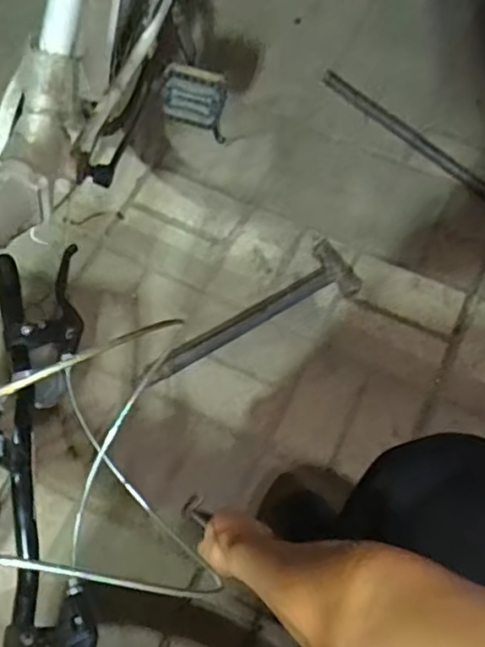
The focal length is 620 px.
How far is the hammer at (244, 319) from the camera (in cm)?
99.2
